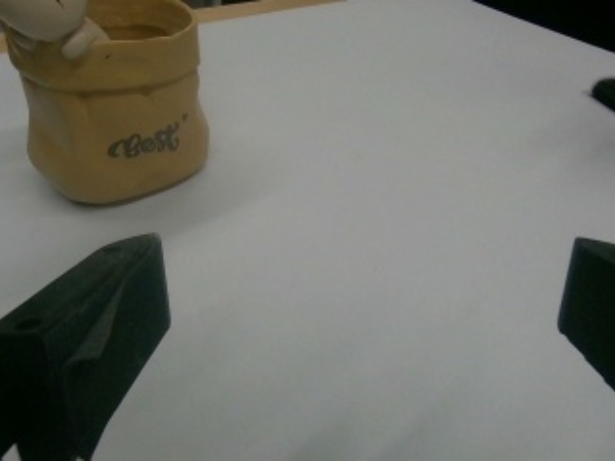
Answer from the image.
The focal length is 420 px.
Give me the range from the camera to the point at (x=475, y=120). 31.7 cm.
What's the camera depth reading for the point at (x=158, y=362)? 15.2 cm.
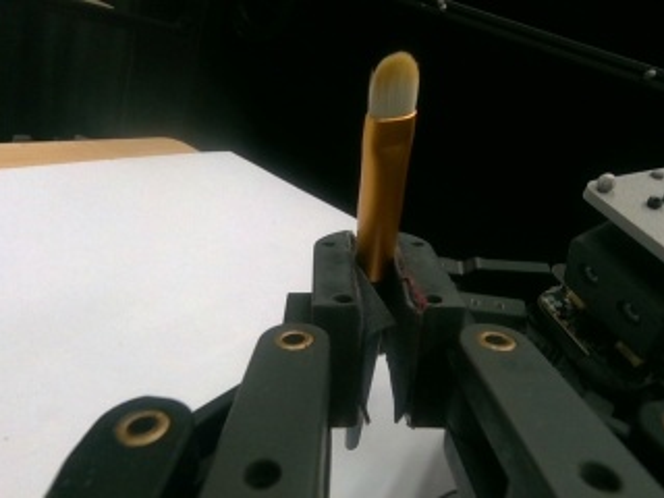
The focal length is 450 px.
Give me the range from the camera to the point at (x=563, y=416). 5.5 cm.
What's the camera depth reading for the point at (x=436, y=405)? 8.2 cm.
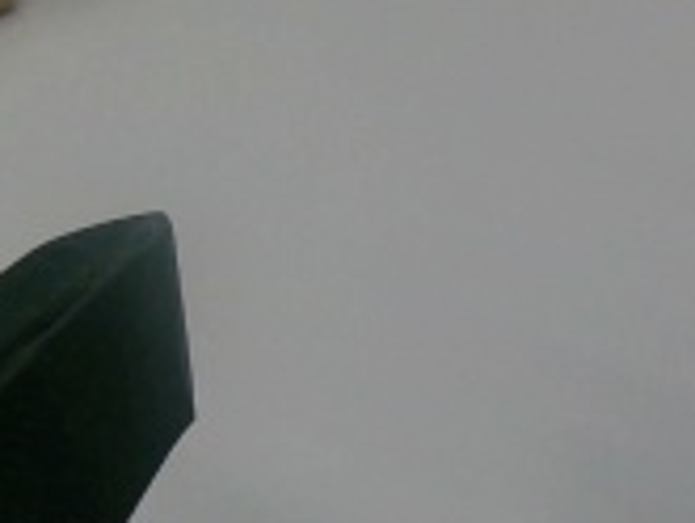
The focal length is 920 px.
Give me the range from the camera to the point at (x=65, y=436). 7.6 cm.
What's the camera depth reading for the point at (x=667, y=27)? 35.2 cm.
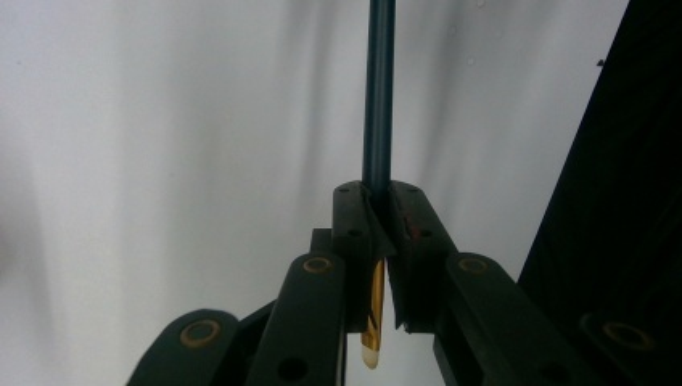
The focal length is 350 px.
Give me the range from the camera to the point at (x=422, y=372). 21.0 cm.
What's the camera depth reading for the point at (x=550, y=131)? 16.1 cm.
